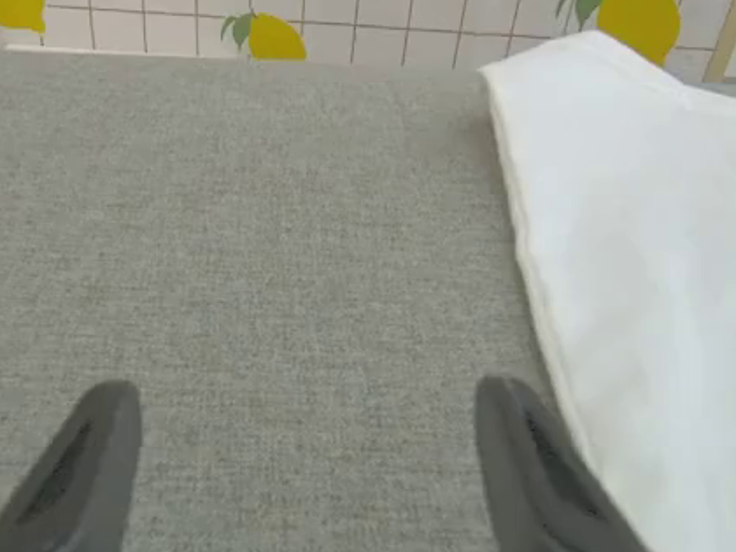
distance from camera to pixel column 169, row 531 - 15 cm.
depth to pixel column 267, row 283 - 21 cm.
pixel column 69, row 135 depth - 26 cm.
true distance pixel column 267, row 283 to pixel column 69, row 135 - 10 cm.
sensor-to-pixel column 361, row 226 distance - 23 cm.
